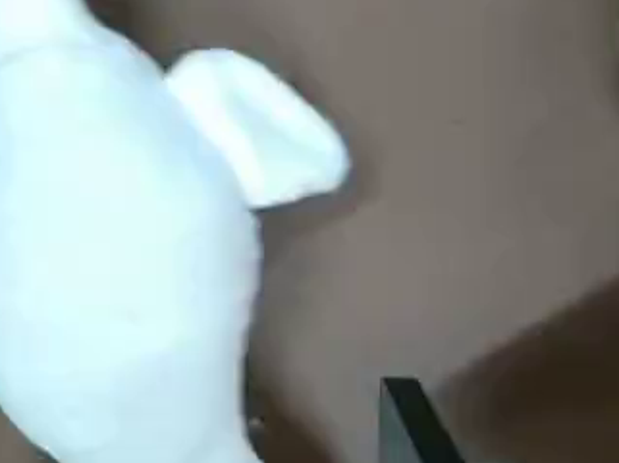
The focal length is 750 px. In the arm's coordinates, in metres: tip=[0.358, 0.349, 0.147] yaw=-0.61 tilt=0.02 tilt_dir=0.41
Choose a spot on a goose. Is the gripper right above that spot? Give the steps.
Goose: at (89, 276)
Spot straight below the gripper: (175, 284)
Error right in the picture ≈ -0.024 m
Error up in the picture ≈ 0.005 m
Picture right, in the arm's axes = (cos(yaw), sin(yaw)) = (cos(-0.61), sin(-0.61)) = (0.820, -0.573)
Picture up, in the arm's axes = (-sin(yaw), cos(yaw)) = (0.573, 0.820)
Move = error right × picture right + error up × picture up = -0.024 × (0.820, -0.573) + 0.005 × (0.573, 0.820) = (-0.017, 0.018) m
Target = tip + move = (0.358, 0.349) + (-0.017, 0.018) = (0.341, 0.367) m
Length of the move = √((-0.017)² + 0.018²) = 0.025 m
Lined up (within 0.02 m)? 0.025 ≥ 0.02, so no
